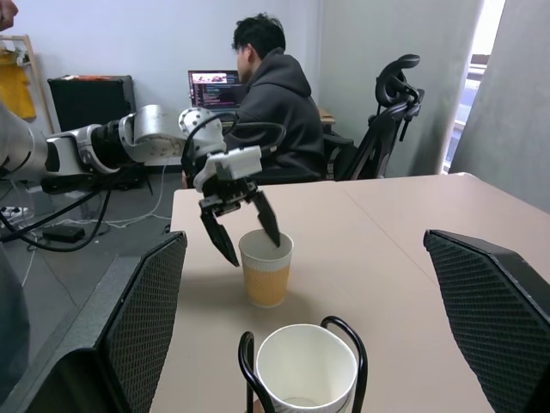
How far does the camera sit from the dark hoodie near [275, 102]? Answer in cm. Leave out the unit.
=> 118.4
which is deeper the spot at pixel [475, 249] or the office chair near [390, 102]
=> office chair near [390, 102]
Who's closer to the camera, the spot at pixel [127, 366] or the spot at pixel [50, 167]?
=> spot at pixel [127, 366]
